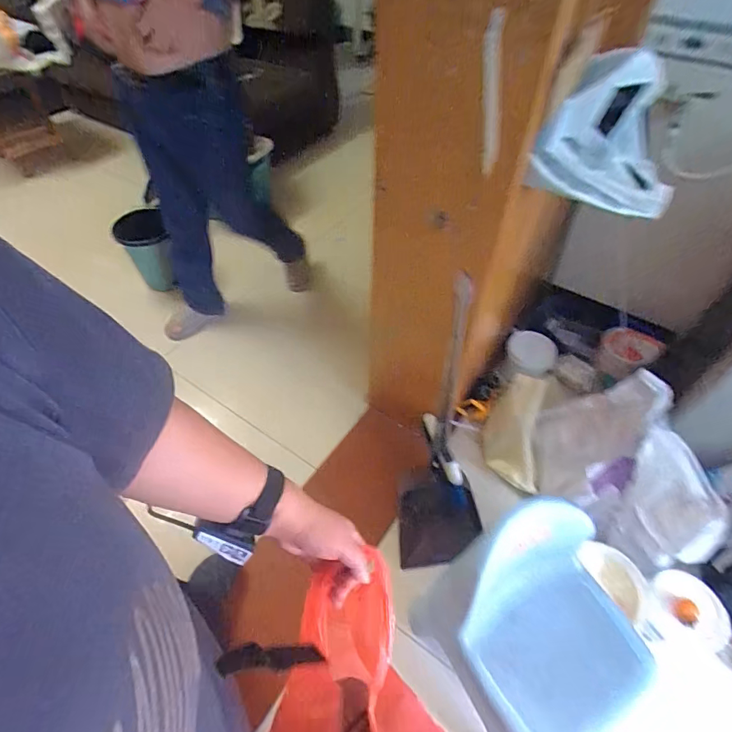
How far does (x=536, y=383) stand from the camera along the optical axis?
132.8cm

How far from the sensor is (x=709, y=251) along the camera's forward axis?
1348 millimetres

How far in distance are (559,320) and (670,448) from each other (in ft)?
2.492

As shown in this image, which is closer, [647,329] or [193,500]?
[193,500]

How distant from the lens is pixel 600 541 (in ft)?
3.745

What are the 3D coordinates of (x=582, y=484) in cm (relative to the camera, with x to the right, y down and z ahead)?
(58.3, 31.9, 117.3)

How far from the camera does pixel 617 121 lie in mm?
810

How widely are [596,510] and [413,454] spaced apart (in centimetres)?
52.3

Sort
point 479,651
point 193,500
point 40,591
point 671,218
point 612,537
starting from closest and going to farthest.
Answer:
point 40,591 < point 193,500 < point 479,651 < point 612,537 < point 671,218

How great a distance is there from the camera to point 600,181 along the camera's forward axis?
783 mm

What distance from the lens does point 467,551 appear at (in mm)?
818

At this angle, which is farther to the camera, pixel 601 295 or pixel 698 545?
pixel 601 295

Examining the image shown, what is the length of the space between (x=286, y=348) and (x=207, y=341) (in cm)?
29.6

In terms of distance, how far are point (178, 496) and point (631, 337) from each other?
1635mm

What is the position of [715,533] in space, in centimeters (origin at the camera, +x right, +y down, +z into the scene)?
(78.6, 37.8, 98.0)

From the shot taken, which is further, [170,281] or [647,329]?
[170,281]

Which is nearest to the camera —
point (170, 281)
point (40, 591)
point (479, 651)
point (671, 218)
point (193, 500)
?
point (40, 591)

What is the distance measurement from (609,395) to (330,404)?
34.43 inches

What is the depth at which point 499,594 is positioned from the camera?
0.884 meters

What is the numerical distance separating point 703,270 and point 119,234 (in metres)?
2.122

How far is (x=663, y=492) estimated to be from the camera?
3.400 feet

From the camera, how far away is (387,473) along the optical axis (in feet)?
4.598

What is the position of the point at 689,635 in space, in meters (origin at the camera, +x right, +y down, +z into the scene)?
(0.760, 0.634, 1.023)
